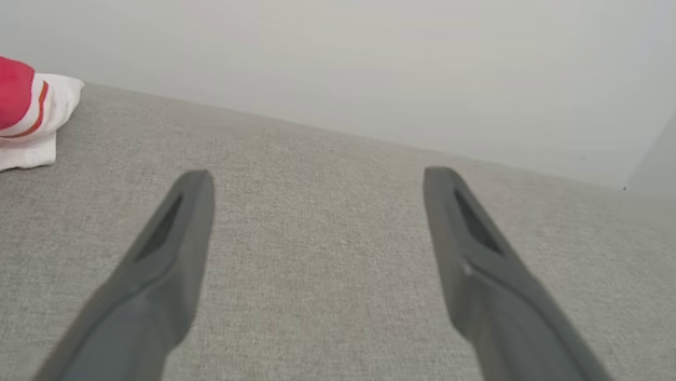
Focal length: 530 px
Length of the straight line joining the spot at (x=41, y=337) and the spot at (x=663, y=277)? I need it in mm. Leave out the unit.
394

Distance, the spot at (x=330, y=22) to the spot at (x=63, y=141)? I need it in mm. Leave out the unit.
326

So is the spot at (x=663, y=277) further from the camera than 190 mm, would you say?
Yes.

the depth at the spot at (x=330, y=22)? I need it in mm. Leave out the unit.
570

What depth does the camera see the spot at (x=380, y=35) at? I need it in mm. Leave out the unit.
592

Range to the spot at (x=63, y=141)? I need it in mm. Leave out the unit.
340

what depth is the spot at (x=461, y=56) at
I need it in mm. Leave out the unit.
629

